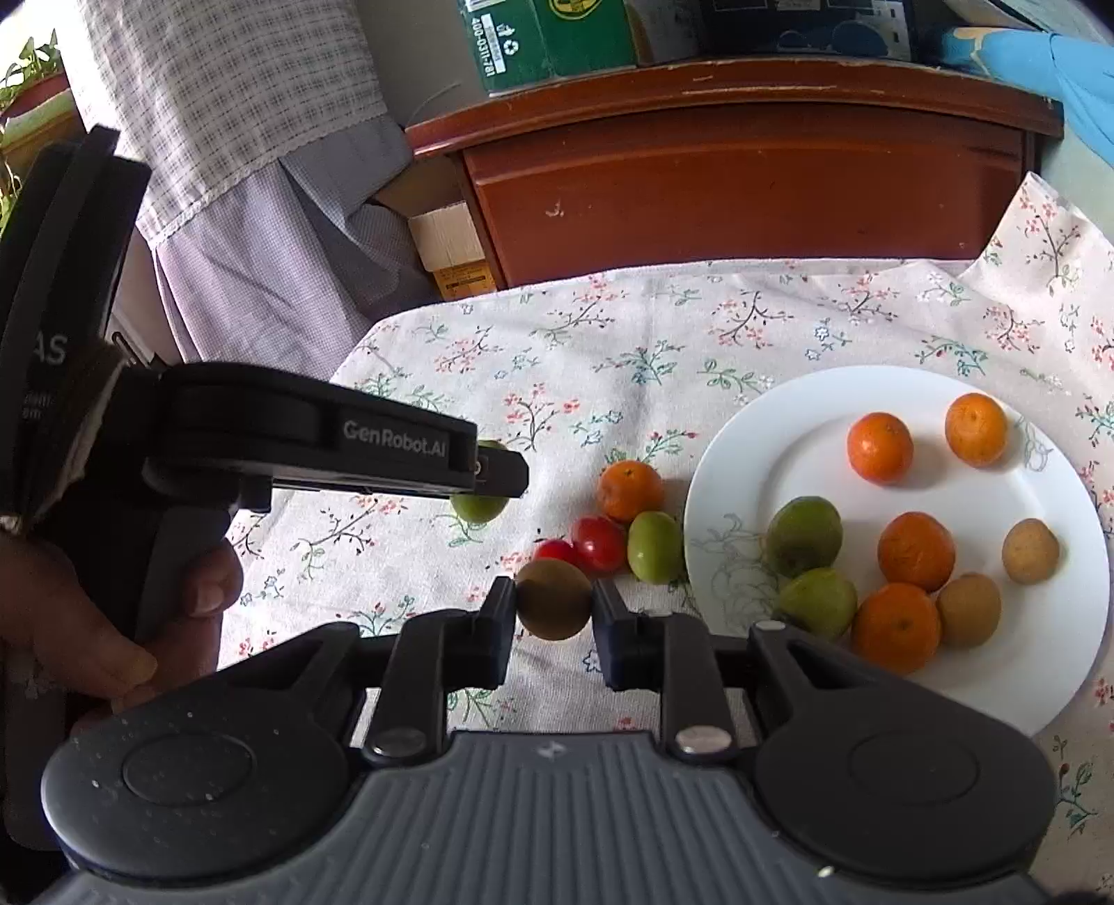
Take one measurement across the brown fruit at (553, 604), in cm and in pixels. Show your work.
True size ≈ 2.2 cm
Endpoints: (553, 558), (553, 640)
Apparent size = 640 - 558 = 82 px
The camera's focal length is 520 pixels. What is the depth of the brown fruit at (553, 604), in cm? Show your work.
Depth = focal length · true size / apparent size = 520 · 2.2 / 82 = 14.0 cm
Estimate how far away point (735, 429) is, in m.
0.238
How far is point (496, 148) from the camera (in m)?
0.332
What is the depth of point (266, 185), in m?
0.446
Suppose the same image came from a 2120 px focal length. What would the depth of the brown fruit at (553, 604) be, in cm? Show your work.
Depth = focal length · true size / apparent size = 2120 · 2.2 / 82 = 56.9 cm
